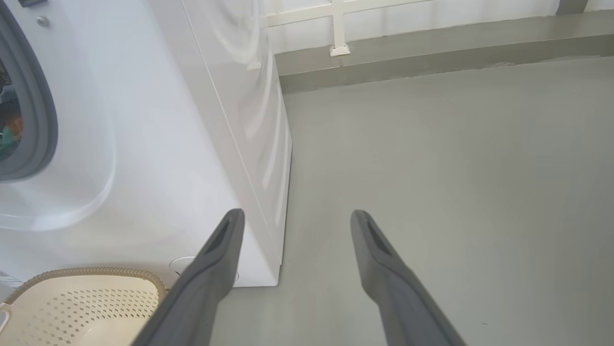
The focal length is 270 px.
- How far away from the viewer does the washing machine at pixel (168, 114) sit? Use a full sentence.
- The estimated depth of the washing machine at pixel (168, 114) from the camera is 21.8 centimetres.
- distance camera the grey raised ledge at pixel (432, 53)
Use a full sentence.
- The distance between the lens and the grey raised ledge at pixel (432, 53) is 88.8 centimetres.
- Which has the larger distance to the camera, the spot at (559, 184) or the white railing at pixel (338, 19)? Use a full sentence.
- Between the spot at (559, 184) and the white railing at pixel (338, 19), the one lying at greater depth is the white railing at pixel (338, 19).
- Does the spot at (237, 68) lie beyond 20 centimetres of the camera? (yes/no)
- Yes
